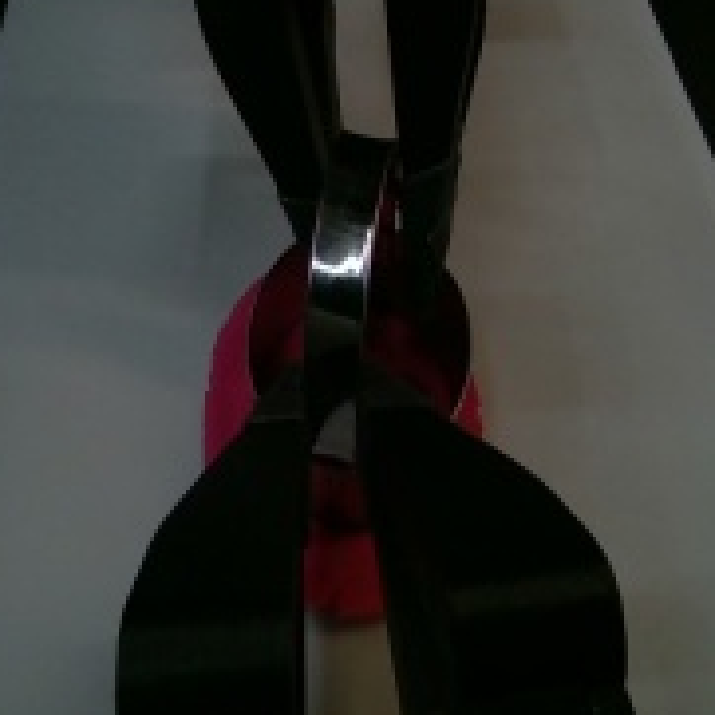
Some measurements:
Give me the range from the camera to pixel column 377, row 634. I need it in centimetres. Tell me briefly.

In camera coordinates, pixel column 377, row 634 has a depth of 15.4 centimetres.

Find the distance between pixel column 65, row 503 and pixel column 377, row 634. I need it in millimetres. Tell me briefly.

distance from pixel column 65, row 503 to pixel column 377, row 634 is roughly 91 millimetres

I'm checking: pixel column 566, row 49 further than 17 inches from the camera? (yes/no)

no

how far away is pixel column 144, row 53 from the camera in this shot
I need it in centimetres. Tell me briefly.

Relative to the camera, pixel column 144, row 53 sits at a depth of 22.3 centimetres.

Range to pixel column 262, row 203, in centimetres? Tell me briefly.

The camera is separated from pixel column 262, row 203 by 20.7 centimetres.

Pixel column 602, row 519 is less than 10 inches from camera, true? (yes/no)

yes

